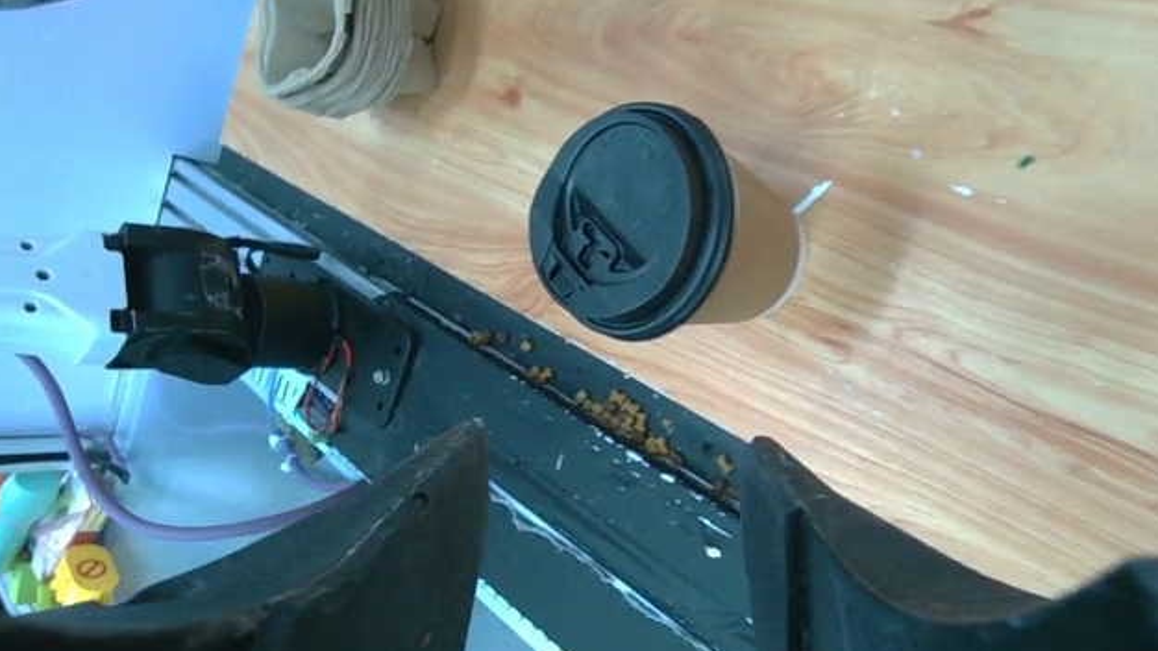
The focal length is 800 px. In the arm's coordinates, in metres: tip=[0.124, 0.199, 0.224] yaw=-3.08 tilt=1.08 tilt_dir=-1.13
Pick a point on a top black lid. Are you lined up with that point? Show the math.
Top black lid: at (631, 208)
Where the gripper would land, going straight down: (932, 426)
Offset right in the image ~ -0.076 m
Offset up in the image ~ 0.081 m
Image right, in the arm's axes = (cos(yaw), sin(yaw)) = (cos(-3.08), sin(-3.08)) = (-0.998, -0.062)
Image up, in the arm's axes = (-sin(yaw), cos(yaw)) = (0.062, -0.998)
Move = offset right * image right + offset up * image up = -0.076 * (-0.998, -0.062) + 0.081 * (0.062, -0.998) = (0.081, -0.076) m
New position = tip + move = (0.124, 0.199) + (0.081, -0.076) = (0.205, 0.123) m
Length of the move = sqrt(0.081**2 + (-0.076)**2) = 0.111 m
Lined up (within 0.02 m)? 0.111 >= 0.02, so no
